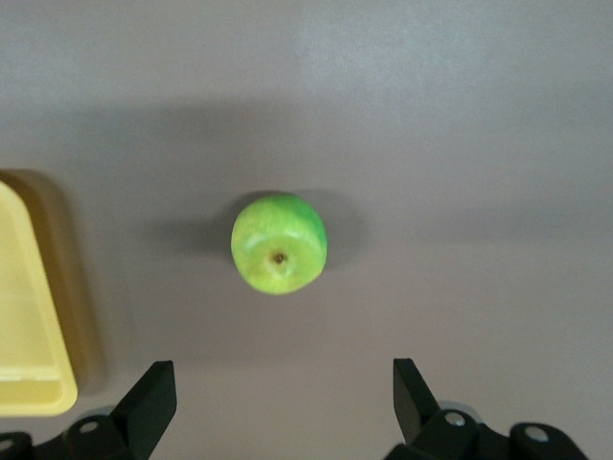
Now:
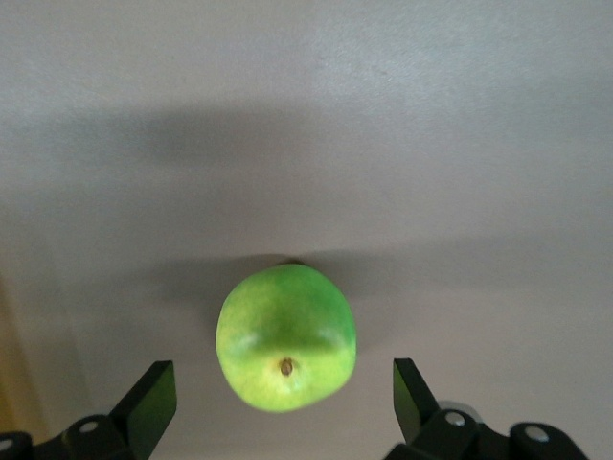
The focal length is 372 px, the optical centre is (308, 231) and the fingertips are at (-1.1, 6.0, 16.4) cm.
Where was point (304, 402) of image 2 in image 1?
[290, 286]
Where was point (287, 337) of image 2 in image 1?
[280, 236]
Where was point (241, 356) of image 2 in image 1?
[249, 248]
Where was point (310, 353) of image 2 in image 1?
[295, 247]
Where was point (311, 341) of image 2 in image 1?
[296, 240]
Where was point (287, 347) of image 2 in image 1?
[280, 242]
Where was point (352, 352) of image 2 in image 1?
[324, 250]
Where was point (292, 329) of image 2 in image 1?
[283, 231]
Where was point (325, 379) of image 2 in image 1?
[304, 266]
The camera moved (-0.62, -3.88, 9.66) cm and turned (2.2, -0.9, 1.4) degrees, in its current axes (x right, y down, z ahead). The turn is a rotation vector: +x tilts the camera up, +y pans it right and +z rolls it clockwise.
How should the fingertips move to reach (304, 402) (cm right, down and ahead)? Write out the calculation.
In image 1: (290, 286)
Lens distortion: small
With the camera's turn undone = (290, 286) rotated by (-2.2, 0.9, -1.4) degrees = (297, 301)
Shift in y = 301 - 402 = -101 px
Pixels from centre = 301 - 231 = 70 px
Depth = (focal length * move down - pixels from centre * move ahead) / shift = (372 * (-3.88) - 70 * 9.66) / (-101) = (-1443.36 - 676.2) / (-101) = -2119.56 / (-101) = 21.0 cm
Right of the camera ≈ -0.3 cm
Down from the camera ≈ 9.8 cm
From the fingertips = (right, down, depth) - fingertips = (-0.3, 9.8, 21.0) - (-1.1, 6.0, 16.4) = (0.8, 3.8, 4.6) cm
Between the fingers? no
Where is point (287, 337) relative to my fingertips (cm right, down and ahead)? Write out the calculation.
In image 1: (280, 236)
Lens distortion: small
With the camera's turn undone = (280, 236) rotated by (-2.2, 0.9, -1.4) degrees = (286, 251)
Shift in y = 251 - 337 = -86 px
Pixels from centre = 251 - 231 = 20 px
Depth = (focal length * move down - pixels from centre * move ahead) / shift = (372 * (-3.88) - 20 * 9.66) / (-86) = (-1443.36 - 193.2) / (-86) = -1636.56 / (-86) = 19.0 cm
Right of the camera = (x - centre x) * depth / focal length = (287 - 308) * 19.0 / 372 = -1.1 cm
Down from the camera = (y - centre y) * depth / focal length = (337 - 231) * 19.0 / 372 = 5.4 cm
From the fingertips = (right, down, depth) - fingertips = (-1.1, 5.4, 19.0) - (-1.1, 6.0, 16.4) = (0.0, -0.6, 2.6) cm
Between the fingers? no
